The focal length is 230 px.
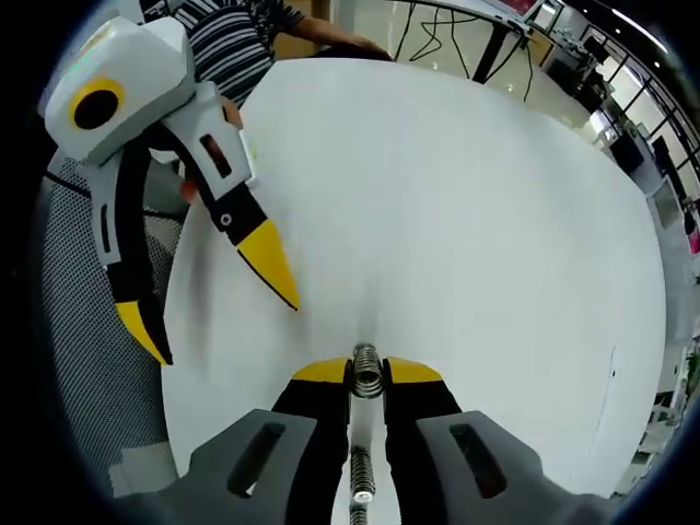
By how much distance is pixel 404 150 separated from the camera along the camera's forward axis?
216mm

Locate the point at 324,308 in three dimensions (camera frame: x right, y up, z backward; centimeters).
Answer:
(-2.5, -3.6, -16.9)

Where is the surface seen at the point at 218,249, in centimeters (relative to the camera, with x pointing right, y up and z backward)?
(-12.5, 0.9, -17.9)

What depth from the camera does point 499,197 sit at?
20.6 cm

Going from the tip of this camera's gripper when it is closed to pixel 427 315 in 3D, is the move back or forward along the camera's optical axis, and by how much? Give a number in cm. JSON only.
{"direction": "forward", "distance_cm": 4.4}

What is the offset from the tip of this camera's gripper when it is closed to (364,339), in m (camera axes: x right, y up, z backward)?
(0.001, 0.004, -0.038)

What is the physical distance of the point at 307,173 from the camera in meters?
0.20

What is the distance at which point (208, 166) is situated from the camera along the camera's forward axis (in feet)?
0.28

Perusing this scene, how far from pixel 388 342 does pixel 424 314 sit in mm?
35

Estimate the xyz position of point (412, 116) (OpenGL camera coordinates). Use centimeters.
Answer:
(6.5, 17.3, -23.5)

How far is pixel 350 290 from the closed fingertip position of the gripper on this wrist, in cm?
6.3

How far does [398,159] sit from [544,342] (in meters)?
0.24

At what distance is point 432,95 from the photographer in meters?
0.25

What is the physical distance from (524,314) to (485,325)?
4.9 centimetres

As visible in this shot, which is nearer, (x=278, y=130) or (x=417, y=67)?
(x=278, y=130)

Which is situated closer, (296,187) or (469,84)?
(296,187)

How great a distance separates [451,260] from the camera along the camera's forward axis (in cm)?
18.3

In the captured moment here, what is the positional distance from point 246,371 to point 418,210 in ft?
0.65

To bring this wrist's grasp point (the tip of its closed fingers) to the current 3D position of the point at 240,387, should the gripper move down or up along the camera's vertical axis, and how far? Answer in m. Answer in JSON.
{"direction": "down", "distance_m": 0.040}

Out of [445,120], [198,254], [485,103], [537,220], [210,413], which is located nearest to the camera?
[210,413]

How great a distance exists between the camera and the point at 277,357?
156mm

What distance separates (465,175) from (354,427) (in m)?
0.25

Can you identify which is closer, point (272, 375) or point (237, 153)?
point (237, 153)

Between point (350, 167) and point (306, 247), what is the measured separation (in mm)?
88

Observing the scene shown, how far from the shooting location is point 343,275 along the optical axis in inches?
6.95

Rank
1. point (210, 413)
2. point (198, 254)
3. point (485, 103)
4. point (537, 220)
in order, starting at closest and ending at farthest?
point (210, 413), point (198, 254), point (537, 220), point (485, 103)

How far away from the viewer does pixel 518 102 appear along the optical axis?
275 millimetres
